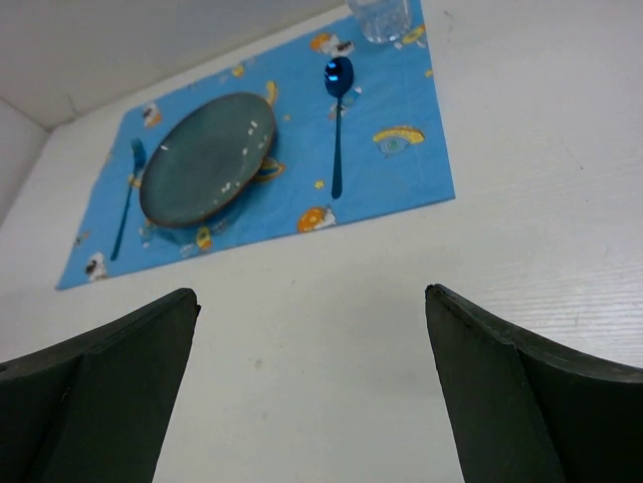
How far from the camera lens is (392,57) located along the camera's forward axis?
1.603ft

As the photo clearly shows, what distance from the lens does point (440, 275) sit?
1.087 ft

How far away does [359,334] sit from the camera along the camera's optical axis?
0.337m

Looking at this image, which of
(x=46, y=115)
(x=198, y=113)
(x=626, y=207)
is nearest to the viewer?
(x=626, y=207)

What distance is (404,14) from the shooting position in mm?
487

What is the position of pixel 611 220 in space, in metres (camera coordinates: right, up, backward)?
(0.217, 0.018, -0.295)

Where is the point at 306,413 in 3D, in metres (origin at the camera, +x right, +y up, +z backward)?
(-0.014, -0.138, -0.323)

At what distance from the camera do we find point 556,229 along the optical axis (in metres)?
0.309

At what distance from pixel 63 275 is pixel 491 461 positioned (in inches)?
24.89

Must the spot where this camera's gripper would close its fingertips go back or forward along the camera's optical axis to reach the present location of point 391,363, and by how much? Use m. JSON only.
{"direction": "forward", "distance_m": 0.164}

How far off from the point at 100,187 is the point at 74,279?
0.553 ft

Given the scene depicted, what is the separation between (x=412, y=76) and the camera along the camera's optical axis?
0.457m

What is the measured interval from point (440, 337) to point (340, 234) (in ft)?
0.881

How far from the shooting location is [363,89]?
19.01 inches

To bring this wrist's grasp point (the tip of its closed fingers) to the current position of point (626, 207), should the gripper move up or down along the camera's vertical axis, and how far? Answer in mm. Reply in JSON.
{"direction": "up", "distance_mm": 47}

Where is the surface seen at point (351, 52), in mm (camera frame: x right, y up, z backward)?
(37, 256, -529)

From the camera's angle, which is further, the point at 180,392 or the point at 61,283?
the point at 61,283

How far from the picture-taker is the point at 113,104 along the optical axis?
789mm

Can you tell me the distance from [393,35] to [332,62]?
0.088m

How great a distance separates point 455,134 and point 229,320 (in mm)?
293

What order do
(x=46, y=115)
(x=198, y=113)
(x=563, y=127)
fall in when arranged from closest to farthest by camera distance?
(x=563, y=127) → (x=198, y=113) → (x=46, y=115)

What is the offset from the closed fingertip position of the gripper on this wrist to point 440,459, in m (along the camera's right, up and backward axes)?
(0.085, -0.127, -0.119)

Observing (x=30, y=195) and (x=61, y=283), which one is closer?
(x=61, y=283)

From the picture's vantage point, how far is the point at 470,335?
10.4 centimetres

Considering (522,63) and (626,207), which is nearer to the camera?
(626,207)

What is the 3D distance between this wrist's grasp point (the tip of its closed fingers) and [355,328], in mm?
202
